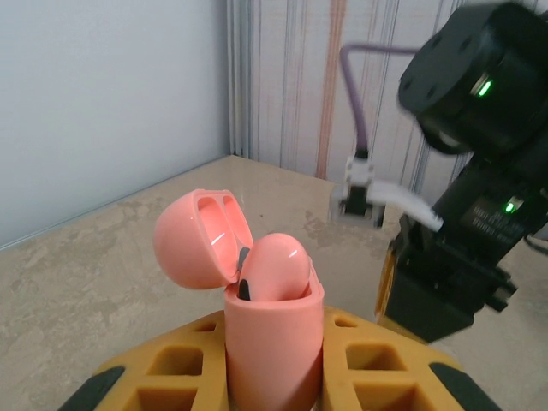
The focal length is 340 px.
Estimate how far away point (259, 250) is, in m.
0.072
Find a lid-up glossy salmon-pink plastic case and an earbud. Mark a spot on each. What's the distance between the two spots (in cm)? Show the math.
Lid-up glossy salmon-pink plastic case: pixel (272, 337), depth ≈ 6.1 cm
Earbud: pixel (275, 273), depth ≈ 6.8 cm
Offset across the image ≈ 1.0 cm
Depth offset = 6.8 - 6.1 = 0.7 cm
Straight-line distance = √(offset across the image² + depth offset²) = √(1.0² + 0.7²) = 1.2 cm
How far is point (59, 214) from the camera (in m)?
0.653
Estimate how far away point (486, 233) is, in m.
0.215
